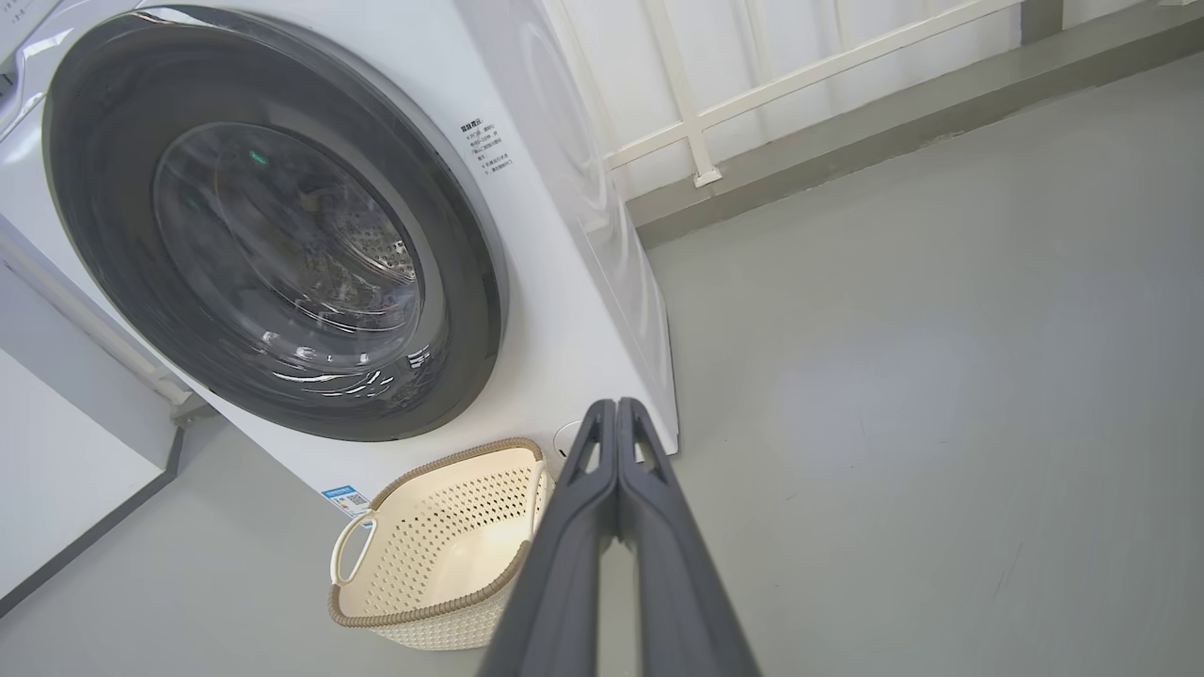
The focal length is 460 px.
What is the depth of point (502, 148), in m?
0.405
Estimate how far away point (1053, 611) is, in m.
0.339
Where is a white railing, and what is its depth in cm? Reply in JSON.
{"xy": [696, 120], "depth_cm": 104.9}
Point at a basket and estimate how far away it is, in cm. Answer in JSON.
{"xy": [424, 590], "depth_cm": 63.0}
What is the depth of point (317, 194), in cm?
44.3
